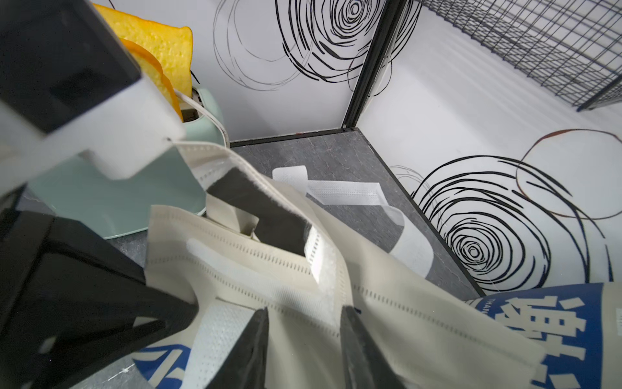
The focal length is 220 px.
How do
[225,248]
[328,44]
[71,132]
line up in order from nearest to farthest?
[71,132]
[225,248]
[328,44]

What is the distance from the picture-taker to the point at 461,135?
42.3cm

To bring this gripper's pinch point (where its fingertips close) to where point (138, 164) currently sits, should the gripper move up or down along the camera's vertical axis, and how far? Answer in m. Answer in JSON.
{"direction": "up", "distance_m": 0.060}

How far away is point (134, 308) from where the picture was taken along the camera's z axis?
0.329ft

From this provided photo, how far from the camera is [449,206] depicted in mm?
462

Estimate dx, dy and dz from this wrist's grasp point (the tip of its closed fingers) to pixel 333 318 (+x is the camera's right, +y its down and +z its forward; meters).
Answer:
(0.013, 0.004, 0.007)

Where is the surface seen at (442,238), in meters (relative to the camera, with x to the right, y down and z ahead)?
(0.308, 0.092, 0.485)

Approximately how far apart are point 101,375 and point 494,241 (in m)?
0.616

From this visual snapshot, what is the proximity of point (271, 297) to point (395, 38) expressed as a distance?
23.35 inches

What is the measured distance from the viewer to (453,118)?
0.429 m

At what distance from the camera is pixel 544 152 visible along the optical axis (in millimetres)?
326

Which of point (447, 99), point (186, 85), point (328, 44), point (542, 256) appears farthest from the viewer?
point (328, 44)

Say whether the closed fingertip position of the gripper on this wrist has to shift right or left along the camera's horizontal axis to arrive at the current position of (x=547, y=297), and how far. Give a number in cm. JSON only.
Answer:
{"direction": "right", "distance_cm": 25.6}

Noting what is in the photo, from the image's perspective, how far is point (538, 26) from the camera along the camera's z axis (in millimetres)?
289

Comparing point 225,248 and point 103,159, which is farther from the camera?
point 225,248

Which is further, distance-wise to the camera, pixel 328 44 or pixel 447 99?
pixel 328 44

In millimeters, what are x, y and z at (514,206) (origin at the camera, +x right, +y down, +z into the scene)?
(358, 20, 370)

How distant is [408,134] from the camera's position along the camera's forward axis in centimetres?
52.4

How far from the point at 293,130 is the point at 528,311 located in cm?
54.9

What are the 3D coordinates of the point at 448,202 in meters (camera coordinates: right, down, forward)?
(0.308, 0.017, 0.465)

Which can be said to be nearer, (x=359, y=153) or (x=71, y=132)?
(x=71, y=132)

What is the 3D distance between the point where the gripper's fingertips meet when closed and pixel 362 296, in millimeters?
30

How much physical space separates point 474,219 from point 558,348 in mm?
276

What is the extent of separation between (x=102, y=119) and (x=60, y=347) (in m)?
0.109

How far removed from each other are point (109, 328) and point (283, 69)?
495mm

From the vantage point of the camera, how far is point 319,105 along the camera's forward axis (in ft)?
1.936

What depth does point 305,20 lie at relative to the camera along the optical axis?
431 mm
